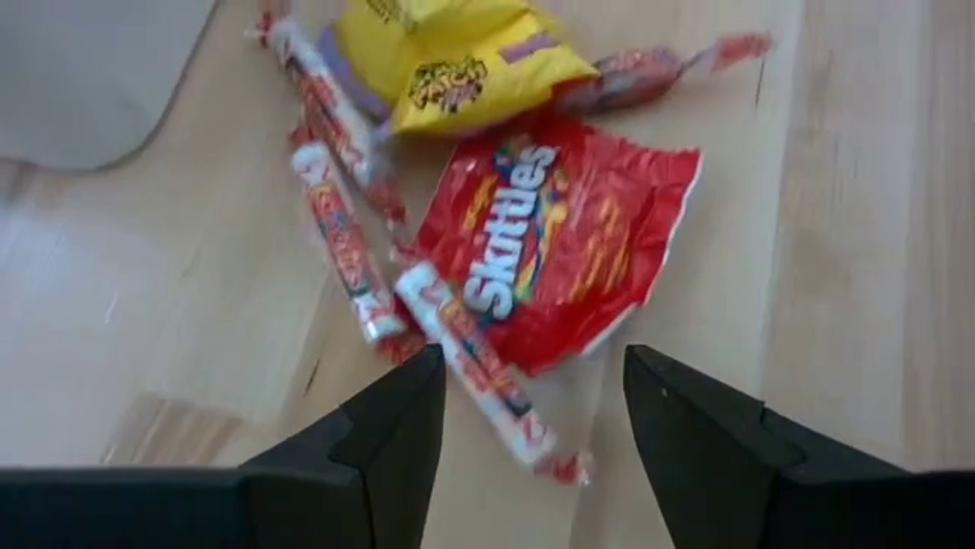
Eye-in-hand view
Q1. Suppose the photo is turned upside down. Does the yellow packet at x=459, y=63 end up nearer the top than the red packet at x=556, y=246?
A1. No.

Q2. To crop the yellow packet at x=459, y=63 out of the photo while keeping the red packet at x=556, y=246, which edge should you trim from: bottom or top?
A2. Top.

